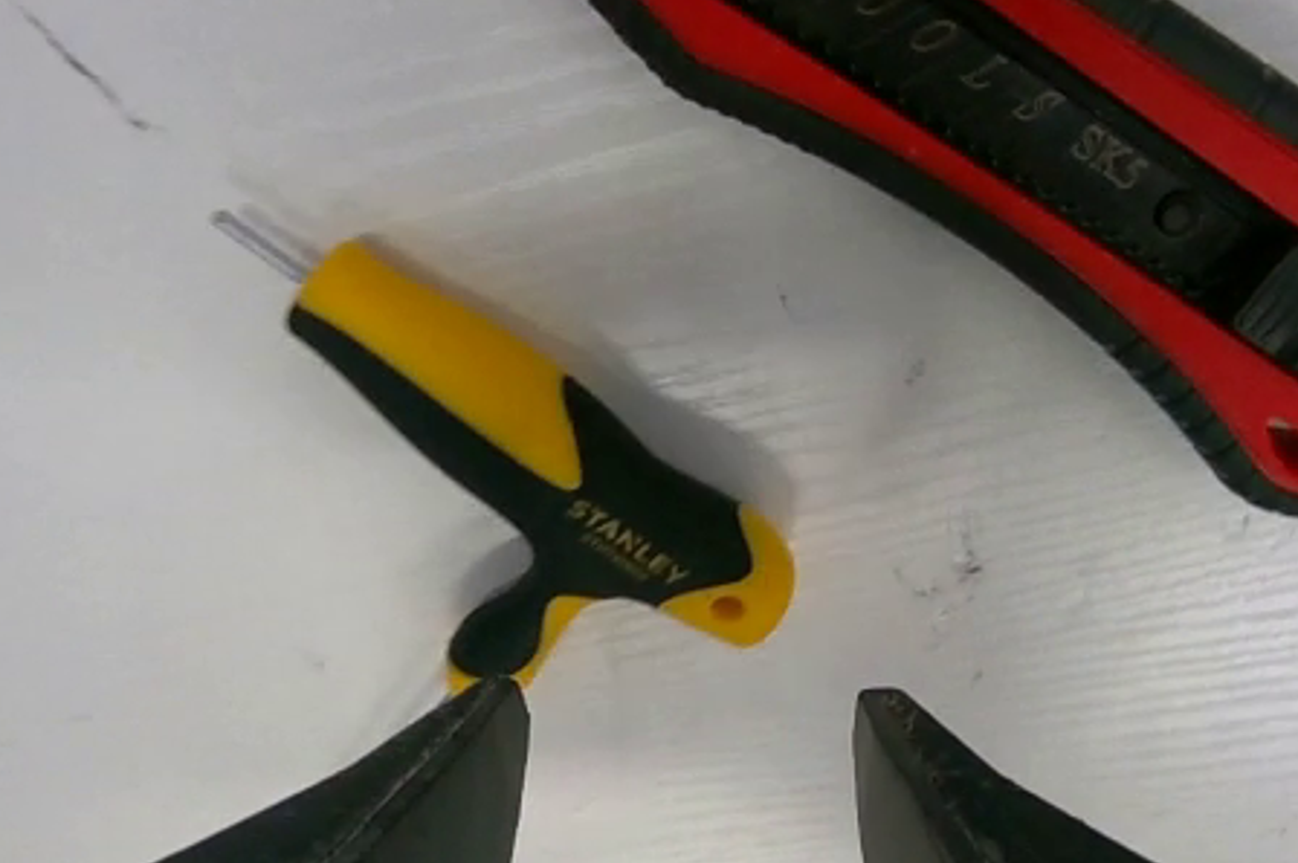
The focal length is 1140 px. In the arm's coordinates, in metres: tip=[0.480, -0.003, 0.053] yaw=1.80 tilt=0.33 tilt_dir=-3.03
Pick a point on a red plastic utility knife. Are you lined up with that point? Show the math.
Red plastic utility knife: at (893, 18)
Spot straight below the gripper: (688, 627)
Error right in the image ≈ 0.022 m
Error up in the image ≈ 0.081 m
Image right, in the arm's axes = (cos(yaw), sin(yaw)) = (cos(1.80), sin(1.80)) = (-0.227, 0.974)
Image up, in the arm's axes = (-sin(yaw), cos(yaw)) = (-0.974, -0.227)
Move = error right * image right + error up * image up = 0.022 * (-0.227, 0.974) + 0.081 * (-0.974, -0.227) = (-0.084, 0.003) m
New position = tip + move = (0.480, -0.003) + (-0.084, 0.003) = (0.396, 0.000) m
Distance to move = sqrt((-0.084)^2 + 0.003^2) = 0.084 m
Lined up (within 0.02 m)? 0.084 >= 0.02, so no
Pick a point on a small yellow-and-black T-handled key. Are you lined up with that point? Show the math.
Small yellow-and-black T-handled key: at (615, 519)
Spot straight below the gripper: (688, 627)
Error right in the image ≈ -0.009 m
Error up in the image ≈ 0.018 m
Image right, in the arm's axes = (cos(yaw), sin(yaw)) = (cos(1.80), sin(1.80)) = (-0.227, 0.974)
Image up, in the arm's axes = (-sin(yaw), cos(yaw)) = (-0.974, -0.227)
Move = error right * image right + error up * image up = -0.009 * (-0.227, 0.974) + 0.018 * (-0.974, -0.227) = (-0.015, -0.013) m
New position = tip + move = (0.480, -0.003) + (-0.015, -0.013) = (0.465, -0.016) m
Distance to move = sqrt((-0.015)^2 + (-0.013)^2) = 0.01985 m
Lined up (within 0.02 m)? 0.01985 < 0.02, so yes
